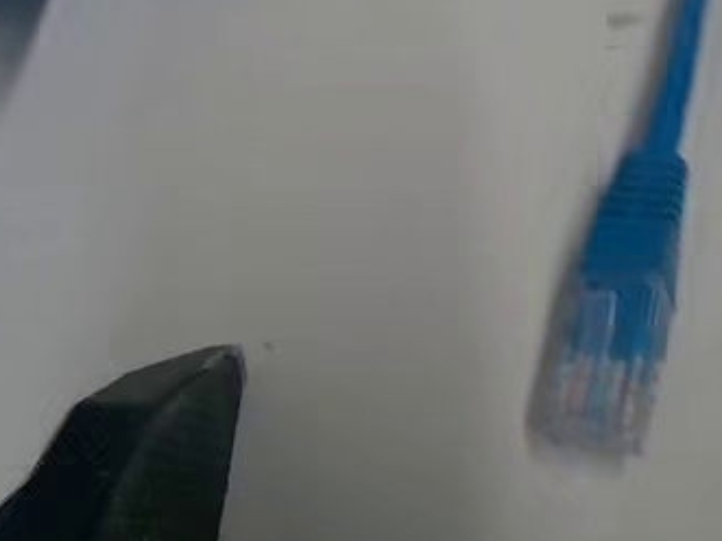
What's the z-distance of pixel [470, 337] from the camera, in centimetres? Roughly 10.5 centimetres.
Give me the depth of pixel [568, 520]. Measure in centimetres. Roughly 9.3 centimetres.
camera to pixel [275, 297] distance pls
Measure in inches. Roughly 4.4 inches.
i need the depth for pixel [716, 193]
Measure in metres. Roughly 0.109 metres.
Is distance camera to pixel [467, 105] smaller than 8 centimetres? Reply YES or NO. NO.
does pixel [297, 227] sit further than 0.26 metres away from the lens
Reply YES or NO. NO.
